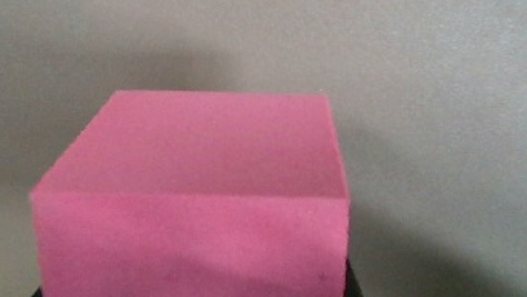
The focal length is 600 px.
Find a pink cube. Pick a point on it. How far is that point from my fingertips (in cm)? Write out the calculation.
Where the fingertips would meet: at (208, 293), depth: about 16.4 cm
Pink cube: at (191, 216), depth: about 10.6 cm
Forward = object depth - fingertip depth = 10.6 - 16.4 = -5.8 cm
Right of the fingertips: about 0.1 cm
Down from the fingertips: about -3.6 cm
Total distance = sqrt(forward^2 + right^2 + down^2) = sqrt((-5.8)^2 + 0.1^2 + (-3.6)^2) = 6.8 cm
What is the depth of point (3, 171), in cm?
21.8
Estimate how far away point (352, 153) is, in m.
0.224
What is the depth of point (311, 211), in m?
0.105
